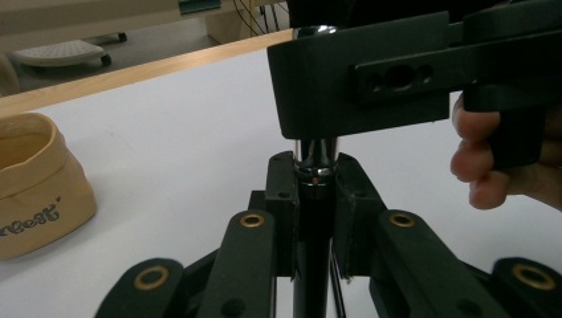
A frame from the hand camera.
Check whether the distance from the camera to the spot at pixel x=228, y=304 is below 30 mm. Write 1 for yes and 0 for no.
0

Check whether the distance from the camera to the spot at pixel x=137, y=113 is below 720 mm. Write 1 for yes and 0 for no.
1

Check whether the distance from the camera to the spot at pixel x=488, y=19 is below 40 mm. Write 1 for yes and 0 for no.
0

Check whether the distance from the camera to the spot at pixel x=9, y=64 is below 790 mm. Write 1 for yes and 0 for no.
0

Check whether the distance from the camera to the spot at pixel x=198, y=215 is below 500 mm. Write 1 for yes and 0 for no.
1

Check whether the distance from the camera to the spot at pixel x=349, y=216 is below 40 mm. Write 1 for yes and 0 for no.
0

